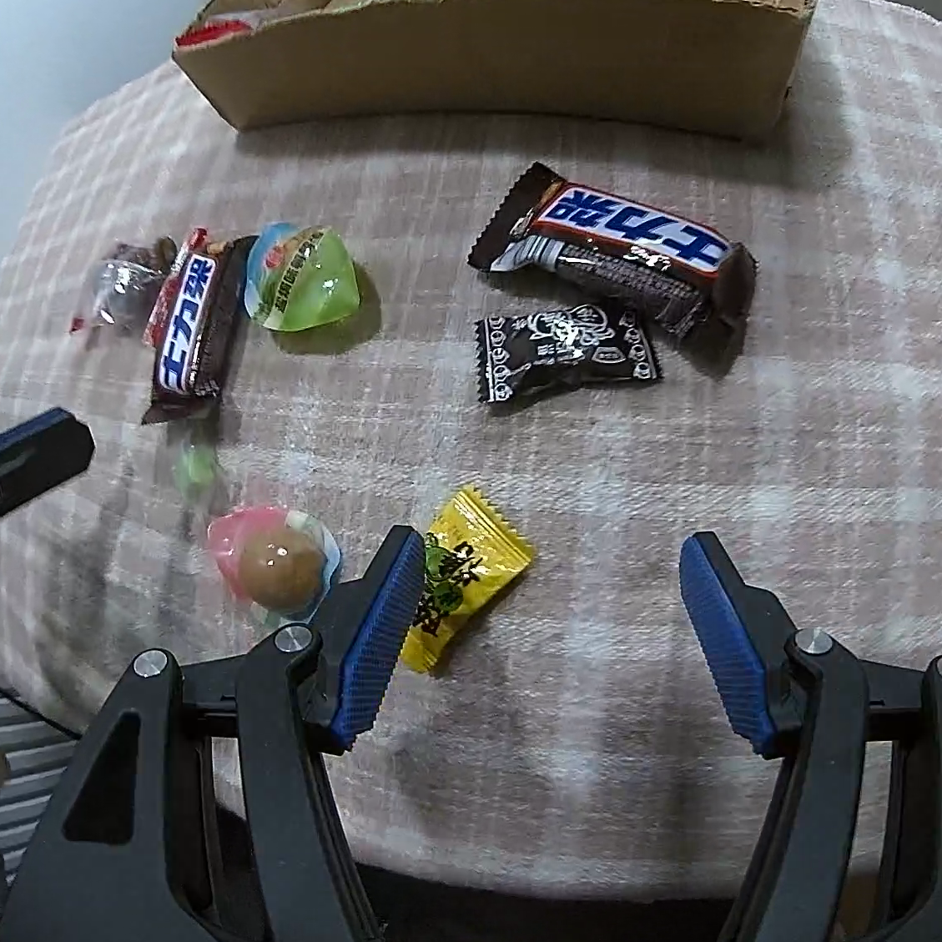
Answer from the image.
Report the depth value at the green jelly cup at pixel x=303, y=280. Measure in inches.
~5.8 inches
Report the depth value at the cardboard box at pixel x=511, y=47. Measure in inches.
~5.4 inches
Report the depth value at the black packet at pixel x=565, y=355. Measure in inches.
~5.5 inches
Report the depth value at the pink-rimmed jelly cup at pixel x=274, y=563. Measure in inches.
~5.1 inches
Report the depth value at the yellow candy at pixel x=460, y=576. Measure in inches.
~5.1 inches
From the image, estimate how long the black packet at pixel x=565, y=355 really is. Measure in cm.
~5.0 centimetres
